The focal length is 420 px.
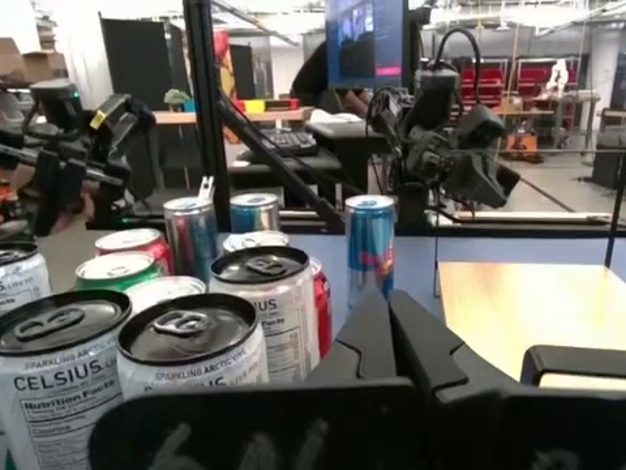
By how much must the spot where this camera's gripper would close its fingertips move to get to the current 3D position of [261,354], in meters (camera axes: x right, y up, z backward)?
(-0.041, -0.030, -0.069)

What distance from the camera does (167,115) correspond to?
8.817 feet

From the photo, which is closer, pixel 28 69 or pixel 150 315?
pixel 150 315

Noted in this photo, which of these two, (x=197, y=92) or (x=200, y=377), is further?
(x=197, y=92)

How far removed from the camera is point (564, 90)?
4831mm

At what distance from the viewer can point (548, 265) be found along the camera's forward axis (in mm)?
477

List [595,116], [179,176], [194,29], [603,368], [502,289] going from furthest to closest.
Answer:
[595,116]
[179,176]
[194,29]
[502,289]
[603,368]

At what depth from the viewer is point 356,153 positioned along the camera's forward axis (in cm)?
119.7

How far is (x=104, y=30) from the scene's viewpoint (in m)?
3.58

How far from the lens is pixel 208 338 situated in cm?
17.0

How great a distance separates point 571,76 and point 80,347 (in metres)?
5.97

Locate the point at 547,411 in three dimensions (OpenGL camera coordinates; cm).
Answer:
(2.0, -1.5, -3.4)

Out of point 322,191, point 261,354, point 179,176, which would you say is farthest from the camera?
point 179,176

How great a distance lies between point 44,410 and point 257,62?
5.26 meters

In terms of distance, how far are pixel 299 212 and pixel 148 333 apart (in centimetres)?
70.4

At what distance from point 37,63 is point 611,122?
19.621ft

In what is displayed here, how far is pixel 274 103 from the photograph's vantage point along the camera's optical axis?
265.3 cm

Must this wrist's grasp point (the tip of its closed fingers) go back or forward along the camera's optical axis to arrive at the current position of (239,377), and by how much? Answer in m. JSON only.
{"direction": "forward", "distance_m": 0.056}

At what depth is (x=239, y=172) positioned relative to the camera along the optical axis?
115.3 cm

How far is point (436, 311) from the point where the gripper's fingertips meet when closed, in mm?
401

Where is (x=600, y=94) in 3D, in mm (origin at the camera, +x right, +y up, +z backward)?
(3419, 1672, -4722)

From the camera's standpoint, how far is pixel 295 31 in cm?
479.0

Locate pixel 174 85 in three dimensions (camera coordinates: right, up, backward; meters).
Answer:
(-1.114, 1.210, -3.538)

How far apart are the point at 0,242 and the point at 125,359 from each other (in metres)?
0.20

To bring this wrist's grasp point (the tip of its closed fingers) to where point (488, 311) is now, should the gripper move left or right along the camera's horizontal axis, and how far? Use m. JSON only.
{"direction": "right", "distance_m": 0.145}

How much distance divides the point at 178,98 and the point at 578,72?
178.54 inches

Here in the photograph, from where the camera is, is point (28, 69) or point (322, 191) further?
point (28, 69)
